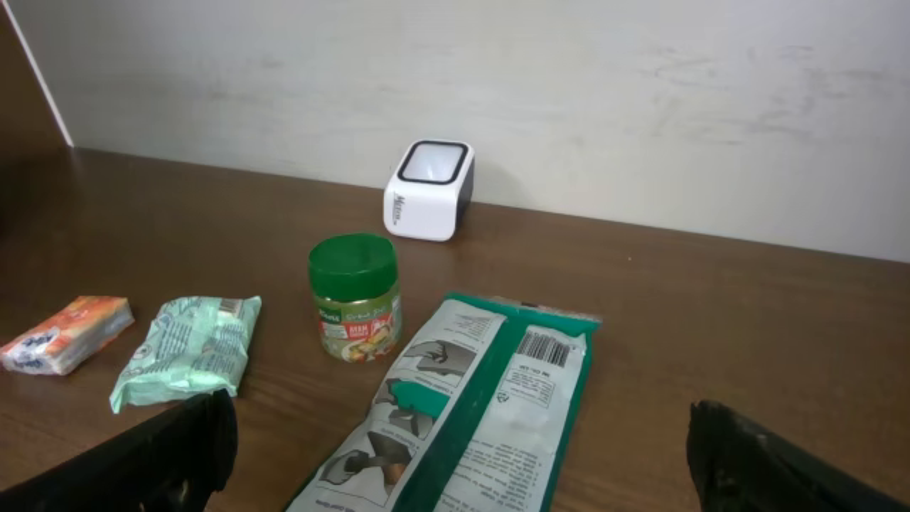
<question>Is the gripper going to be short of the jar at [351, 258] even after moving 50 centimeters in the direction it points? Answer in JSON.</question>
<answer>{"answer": false}</answer>
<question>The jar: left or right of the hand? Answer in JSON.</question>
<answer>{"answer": "left"}</answer>
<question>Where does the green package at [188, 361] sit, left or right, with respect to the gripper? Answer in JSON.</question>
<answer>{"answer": "left"}</answer>
